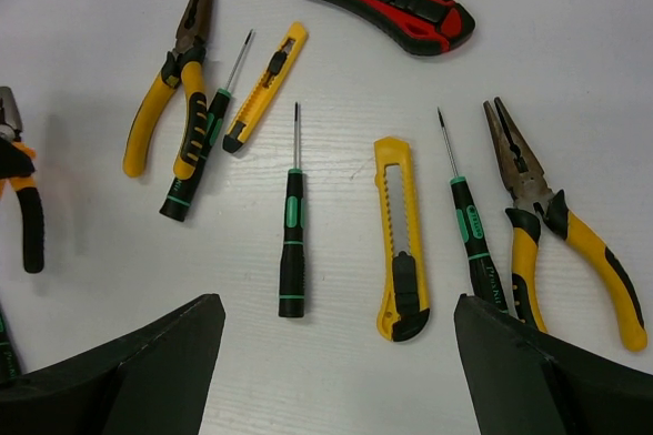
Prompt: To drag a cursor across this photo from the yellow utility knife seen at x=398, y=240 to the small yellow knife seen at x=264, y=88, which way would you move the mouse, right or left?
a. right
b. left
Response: b

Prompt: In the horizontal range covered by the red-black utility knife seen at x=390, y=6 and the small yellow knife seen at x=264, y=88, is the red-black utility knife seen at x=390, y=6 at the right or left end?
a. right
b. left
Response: a

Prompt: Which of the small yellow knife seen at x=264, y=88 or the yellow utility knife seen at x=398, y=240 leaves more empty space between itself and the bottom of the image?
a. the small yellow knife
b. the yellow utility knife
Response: a

